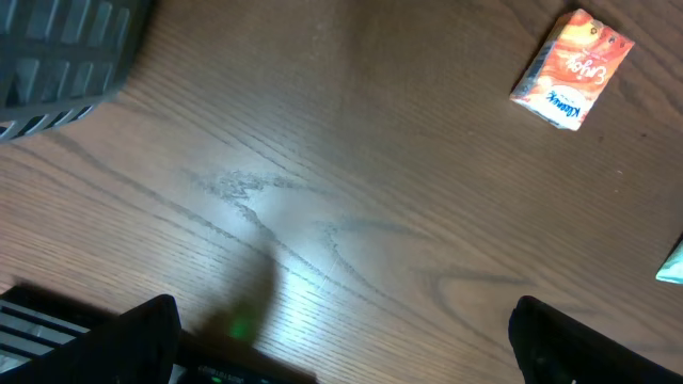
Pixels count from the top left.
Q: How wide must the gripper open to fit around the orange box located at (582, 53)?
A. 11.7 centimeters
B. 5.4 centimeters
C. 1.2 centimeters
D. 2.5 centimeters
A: B
